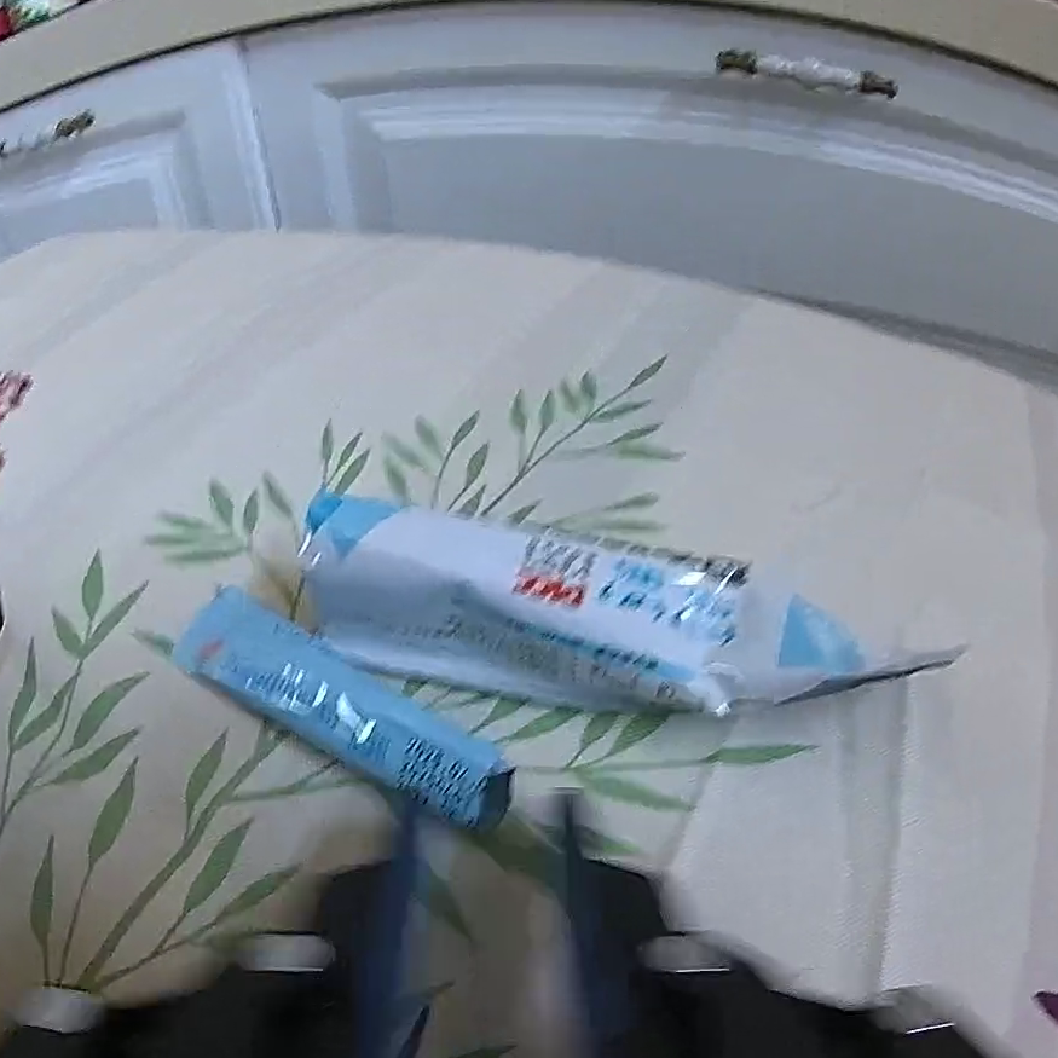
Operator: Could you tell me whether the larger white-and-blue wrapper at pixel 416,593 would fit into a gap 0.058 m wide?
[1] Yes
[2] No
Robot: [1]
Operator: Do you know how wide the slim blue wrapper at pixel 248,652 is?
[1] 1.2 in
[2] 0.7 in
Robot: [2]
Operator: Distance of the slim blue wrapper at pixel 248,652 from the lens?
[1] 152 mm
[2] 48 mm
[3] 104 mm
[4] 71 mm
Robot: [1]
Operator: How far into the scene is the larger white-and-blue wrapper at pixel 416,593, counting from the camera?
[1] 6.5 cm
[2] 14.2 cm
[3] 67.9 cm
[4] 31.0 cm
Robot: [2]
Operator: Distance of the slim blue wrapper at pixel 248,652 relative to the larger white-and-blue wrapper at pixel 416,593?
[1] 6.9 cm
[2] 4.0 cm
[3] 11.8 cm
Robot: [2]
